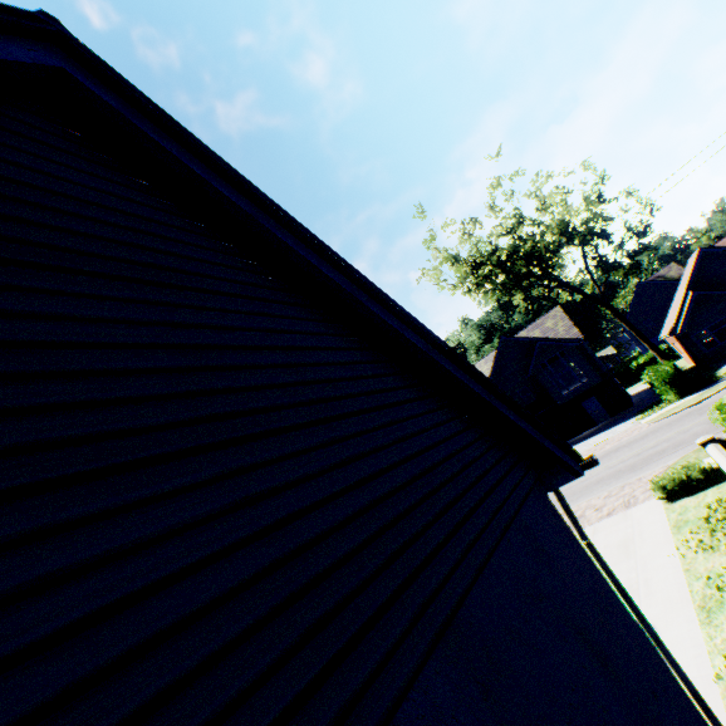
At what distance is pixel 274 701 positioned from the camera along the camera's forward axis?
1.57 meters

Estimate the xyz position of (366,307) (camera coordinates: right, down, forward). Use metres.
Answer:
(0.02, -0.51, 3.59)

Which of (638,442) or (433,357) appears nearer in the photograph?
(433,357)

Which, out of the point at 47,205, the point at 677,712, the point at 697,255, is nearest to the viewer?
the point at 47,205

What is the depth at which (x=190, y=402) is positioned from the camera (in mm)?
2084

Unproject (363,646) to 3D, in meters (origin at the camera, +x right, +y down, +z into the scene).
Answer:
(0.00, 1.36, 2.00)

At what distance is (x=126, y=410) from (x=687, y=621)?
9.64m

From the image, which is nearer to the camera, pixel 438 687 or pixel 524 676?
pixel 438 687

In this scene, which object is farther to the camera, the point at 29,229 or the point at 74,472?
the point at 29,229

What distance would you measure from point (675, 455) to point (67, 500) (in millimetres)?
20053

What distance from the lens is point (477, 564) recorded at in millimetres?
3152

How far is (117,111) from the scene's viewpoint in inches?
98.4

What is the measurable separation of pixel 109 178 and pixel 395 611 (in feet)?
10.8

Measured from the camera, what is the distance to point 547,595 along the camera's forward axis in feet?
12.0

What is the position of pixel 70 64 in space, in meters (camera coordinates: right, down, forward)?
(-1.86, -1.90, 2.41)

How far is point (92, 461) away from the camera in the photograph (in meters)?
1.57

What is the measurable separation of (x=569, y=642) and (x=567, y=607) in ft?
1.27

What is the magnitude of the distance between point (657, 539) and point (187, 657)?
1274 centimetres

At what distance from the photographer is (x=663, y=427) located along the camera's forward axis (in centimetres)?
2162

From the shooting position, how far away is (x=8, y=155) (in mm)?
2159

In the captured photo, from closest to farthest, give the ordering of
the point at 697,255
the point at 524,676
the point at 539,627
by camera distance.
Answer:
the point at 524,676 < the point at 539,627 < the point at 697,255

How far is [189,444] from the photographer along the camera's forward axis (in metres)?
1.94

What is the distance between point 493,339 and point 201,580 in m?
78.7
